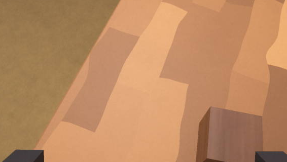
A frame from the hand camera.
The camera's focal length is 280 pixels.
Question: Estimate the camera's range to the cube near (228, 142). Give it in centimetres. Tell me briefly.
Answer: Around 22.6 centimeters.

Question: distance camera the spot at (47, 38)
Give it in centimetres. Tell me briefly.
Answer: It's about 144.8 centimeters away.

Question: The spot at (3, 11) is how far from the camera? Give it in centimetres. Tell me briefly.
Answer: Close to 151.6 centimeters.

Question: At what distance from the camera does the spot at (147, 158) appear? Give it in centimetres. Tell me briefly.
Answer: I'd estimate 26.1 centimeters.

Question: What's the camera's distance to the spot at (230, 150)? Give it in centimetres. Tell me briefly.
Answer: Maybe 22.4 centimeters.

